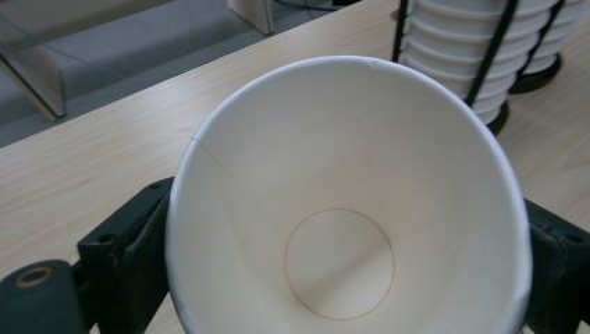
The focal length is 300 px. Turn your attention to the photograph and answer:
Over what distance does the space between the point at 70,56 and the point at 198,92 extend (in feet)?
6.28

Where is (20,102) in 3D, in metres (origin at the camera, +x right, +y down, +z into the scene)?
(-1.321, -0.315, 1.440)

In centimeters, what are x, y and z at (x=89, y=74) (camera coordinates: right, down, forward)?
(-108.3, -49.2, 157.9)

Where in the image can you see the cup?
[341, 209]

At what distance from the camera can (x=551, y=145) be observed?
237 mm

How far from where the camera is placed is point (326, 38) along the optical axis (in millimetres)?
383

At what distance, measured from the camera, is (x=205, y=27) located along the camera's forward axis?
1.81m

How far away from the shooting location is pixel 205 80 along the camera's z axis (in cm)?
35.1

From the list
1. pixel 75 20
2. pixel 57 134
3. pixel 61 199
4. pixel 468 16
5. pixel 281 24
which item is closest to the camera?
pixel 468 16

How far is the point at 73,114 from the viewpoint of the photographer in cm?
136.6

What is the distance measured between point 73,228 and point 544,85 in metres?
0.43

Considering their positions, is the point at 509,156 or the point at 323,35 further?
the point at 323,35

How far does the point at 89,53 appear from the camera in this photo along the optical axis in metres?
1.72

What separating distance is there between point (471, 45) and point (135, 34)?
210.8 centimetres

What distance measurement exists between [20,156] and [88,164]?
8.2 centimetres

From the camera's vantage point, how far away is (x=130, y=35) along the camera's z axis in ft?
5.99

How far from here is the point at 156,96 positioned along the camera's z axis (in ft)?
1.11

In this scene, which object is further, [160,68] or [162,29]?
[162,29]
